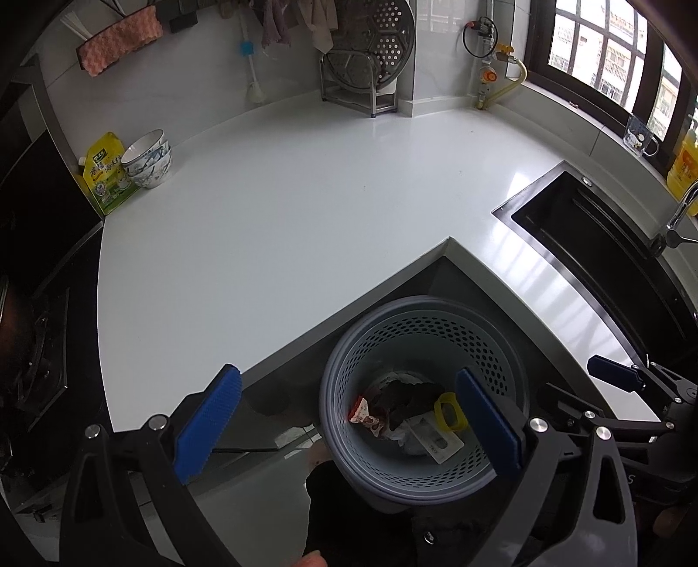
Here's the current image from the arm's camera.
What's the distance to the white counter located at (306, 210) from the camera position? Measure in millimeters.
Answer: About 351 millimeters
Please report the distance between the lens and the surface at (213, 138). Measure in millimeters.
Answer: About 526 millimeters
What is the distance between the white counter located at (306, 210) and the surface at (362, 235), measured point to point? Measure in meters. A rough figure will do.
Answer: About 0.09 meters
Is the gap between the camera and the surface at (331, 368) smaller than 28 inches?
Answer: Yep
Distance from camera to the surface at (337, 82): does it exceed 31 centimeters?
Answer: Yep
